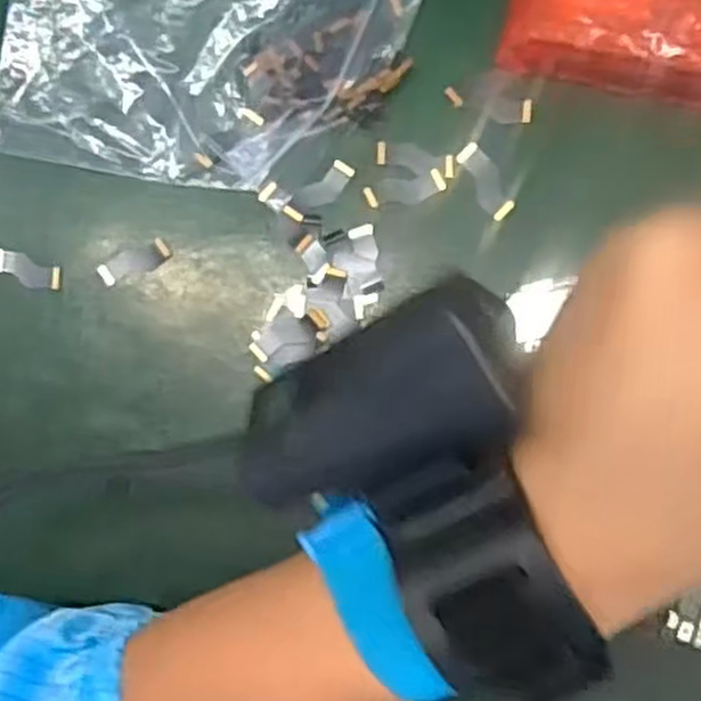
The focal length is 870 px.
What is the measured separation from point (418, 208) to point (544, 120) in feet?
0.167

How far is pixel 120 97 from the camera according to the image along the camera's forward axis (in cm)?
31.1

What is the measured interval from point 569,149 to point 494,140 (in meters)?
0.025

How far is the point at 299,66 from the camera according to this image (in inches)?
11.98

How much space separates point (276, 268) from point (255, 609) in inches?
4.69

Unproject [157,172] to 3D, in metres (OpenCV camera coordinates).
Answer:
(-0.070, -0.064, 0.311)

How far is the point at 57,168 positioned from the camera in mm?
314

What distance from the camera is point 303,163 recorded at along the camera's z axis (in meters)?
0.305

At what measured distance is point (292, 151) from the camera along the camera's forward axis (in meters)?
0.302

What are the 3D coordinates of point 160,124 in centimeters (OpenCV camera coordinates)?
(-6.9, -8.1, 31.0)

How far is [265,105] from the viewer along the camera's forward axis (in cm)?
30.8

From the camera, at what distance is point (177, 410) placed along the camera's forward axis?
0.310 meters

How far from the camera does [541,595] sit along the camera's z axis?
18.9cm

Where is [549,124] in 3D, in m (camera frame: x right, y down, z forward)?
(0.067, -0.076, 0.299)

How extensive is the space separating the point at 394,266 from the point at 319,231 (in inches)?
1.15

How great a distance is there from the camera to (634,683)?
0.282 meters

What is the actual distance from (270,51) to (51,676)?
21.7cm

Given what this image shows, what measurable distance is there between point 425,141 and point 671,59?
81mm
